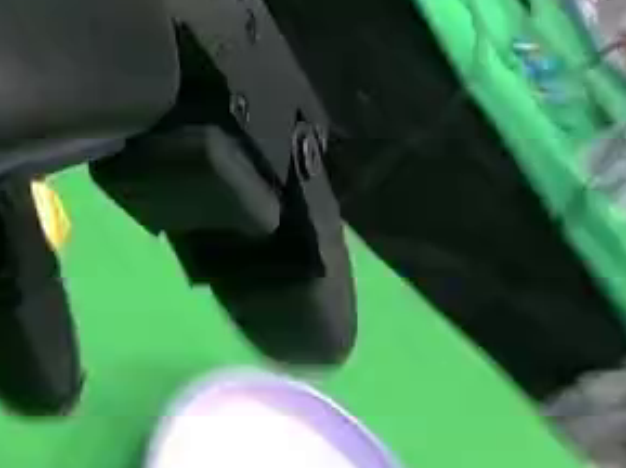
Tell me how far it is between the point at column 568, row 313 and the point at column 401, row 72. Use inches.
About 13.2 inches
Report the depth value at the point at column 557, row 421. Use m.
About 1.051 metres
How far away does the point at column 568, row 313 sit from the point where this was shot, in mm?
About 982 millimetres
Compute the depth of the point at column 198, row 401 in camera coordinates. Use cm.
About 33.8 centimetres
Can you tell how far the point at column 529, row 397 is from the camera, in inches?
About 41.3 inches
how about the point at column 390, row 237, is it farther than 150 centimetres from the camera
No
